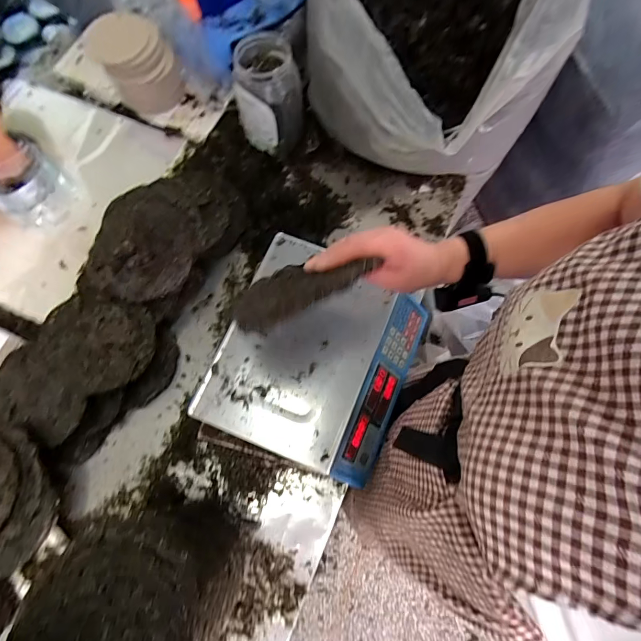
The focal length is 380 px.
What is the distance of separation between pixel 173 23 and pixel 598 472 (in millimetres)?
1095

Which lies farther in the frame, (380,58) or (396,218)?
(396,218)

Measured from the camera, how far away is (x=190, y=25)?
866 mm

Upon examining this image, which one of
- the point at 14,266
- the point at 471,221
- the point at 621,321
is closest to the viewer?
the point at 621,321

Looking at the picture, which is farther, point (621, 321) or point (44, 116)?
point (44, 116)

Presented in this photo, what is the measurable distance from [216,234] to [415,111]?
452 millimetres

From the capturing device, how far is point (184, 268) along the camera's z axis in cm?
72.5

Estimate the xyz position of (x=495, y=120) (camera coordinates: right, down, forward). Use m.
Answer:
(0.366, -0.417, 0.840)

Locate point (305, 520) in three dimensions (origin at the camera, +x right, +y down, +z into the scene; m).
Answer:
(-0.030, 0.376, 0.680)

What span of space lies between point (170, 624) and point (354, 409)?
34.9cm

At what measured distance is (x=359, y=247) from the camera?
1.433ft

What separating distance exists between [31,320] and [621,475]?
0.974 m

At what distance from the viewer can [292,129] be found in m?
0.889

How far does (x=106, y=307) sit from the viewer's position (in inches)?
27.41

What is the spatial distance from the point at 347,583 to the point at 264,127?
1.354 m

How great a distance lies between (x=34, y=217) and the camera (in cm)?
83.3

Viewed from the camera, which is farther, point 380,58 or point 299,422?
point 380,58

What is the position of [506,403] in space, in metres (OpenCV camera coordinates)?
(0.126, 0.058, 0.259)

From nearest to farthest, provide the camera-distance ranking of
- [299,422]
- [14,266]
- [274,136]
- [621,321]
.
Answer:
1. [621,321]
2. [299,422]
3. [274,136]
4. [14,266]

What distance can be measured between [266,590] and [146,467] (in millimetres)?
314

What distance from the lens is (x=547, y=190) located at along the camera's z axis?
1173 millimetres

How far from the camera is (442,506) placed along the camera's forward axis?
373mm

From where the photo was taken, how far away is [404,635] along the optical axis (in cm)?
116.2
